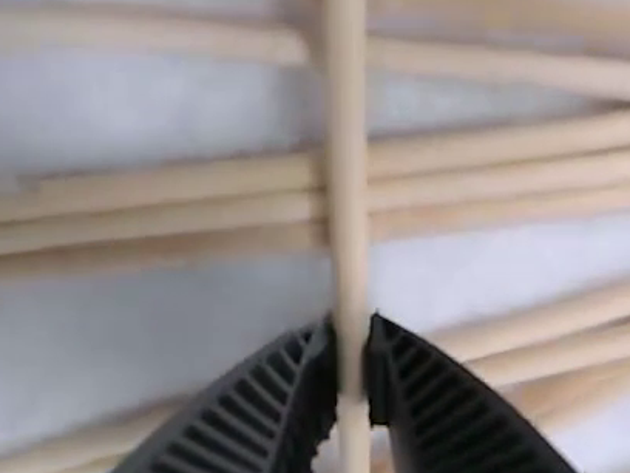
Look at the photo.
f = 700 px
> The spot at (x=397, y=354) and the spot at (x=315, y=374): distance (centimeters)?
Approximately 1.5 cm
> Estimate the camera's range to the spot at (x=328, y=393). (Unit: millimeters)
Approximately 126 mm
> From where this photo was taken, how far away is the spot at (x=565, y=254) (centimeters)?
Approximately 14.7 cm
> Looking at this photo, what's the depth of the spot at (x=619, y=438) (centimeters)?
Approximately 17.6 cm
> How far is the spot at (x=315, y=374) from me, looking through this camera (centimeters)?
Approximately 11.8 cm
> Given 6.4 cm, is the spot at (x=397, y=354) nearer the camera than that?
No
